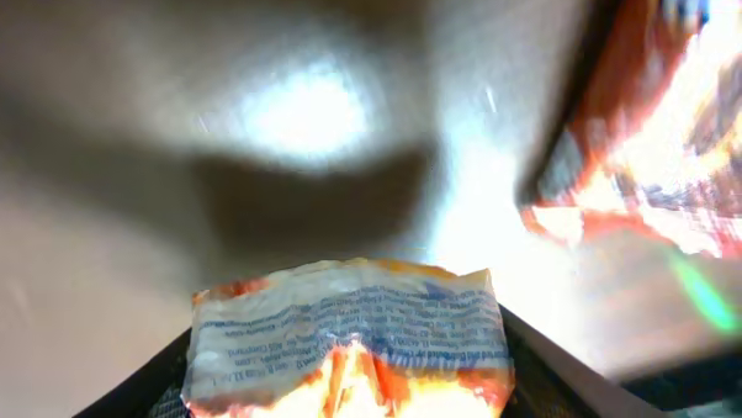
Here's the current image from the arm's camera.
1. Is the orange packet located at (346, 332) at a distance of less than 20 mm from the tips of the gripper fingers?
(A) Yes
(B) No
B
